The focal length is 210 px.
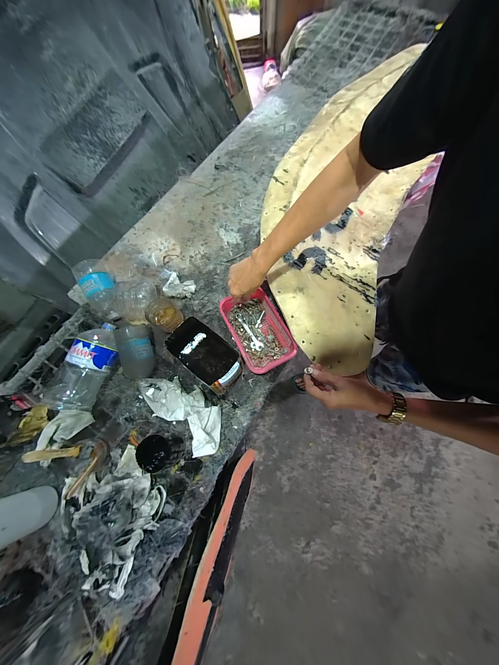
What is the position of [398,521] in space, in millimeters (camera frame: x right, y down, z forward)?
(784, 993, 1107)

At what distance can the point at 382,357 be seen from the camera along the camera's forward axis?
651 millimetres

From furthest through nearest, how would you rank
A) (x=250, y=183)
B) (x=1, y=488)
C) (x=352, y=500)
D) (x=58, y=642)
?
1. (x=352, y=500)
2. (x=250, y=183)
3. (x=1, y=488)
4. (x=58, y=642)

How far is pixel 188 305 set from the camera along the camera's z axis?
25.00 inches

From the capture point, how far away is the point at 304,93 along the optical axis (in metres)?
0.859

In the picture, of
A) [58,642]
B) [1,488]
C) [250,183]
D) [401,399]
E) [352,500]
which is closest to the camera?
[401,399]

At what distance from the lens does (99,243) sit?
3.584 feet

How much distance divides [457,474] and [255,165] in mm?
1799

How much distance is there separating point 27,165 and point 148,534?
135.3 cm

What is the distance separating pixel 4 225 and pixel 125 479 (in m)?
1.094

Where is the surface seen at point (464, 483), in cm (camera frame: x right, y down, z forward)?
(113.8, 79.7, 111.3)

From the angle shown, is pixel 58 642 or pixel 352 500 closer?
pixel 58 642

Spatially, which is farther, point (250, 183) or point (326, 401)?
point (250, 183)

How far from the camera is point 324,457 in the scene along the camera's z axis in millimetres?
1176

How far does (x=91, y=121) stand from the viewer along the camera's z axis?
966 mm

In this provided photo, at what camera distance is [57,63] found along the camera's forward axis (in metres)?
0.830

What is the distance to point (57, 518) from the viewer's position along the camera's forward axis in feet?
1.567

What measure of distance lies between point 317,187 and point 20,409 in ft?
2.605

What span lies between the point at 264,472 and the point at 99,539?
2.922 feet

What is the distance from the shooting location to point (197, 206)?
2.442ft

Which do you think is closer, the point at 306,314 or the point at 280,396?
the point at 306,314

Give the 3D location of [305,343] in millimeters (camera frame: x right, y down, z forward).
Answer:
(131, 26, 488)

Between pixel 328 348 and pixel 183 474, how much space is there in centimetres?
46.2
